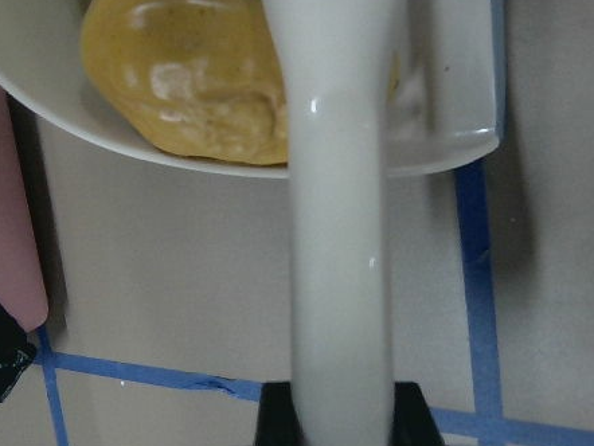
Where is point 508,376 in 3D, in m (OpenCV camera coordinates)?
(0.074, 0.054, 0.220)

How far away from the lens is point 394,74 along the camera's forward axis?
0.666ft

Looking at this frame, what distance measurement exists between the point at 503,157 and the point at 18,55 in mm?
154

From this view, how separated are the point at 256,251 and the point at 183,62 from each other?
0.364 ft

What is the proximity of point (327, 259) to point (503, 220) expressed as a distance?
0.301 ft

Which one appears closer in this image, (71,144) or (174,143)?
(174,143)

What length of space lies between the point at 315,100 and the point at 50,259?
8.74 inches

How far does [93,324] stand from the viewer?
313mm

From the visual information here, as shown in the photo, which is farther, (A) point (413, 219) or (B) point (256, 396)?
(B) point (256, 396)

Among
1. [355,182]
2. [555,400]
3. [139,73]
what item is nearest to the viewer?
[355,182]

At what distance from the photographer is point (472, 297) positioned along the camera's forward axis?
0.719ft

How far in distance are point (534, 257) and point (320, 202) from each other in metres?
0.10

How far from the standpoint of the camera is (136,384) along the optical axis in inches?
12.20

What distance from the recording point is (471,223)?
213 mm

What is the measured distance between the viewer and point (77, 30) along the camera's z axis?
0.659 feet

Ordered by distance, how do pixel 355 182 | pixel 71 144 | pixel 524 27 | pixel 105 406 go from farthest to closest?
pixel 105 406, pixel 71 144, pixel 524 27, pixel 355 182

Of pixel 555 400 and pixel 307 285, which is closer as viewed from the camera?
pixel 307 285

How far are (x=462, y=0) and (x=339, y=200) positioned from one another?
0.315 ft

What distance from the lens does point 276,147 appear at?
0.542 ft

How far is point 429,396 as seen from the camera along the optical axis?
0.774 ft

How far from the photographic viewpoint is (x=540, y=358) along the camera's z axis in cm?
21.3

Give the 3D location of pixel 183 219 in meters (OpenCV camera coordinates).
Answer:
(-0.049, -0.002, 0.272)

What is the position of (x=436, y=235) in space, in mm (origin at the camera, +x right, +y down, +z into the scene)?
(49, 4, 220)
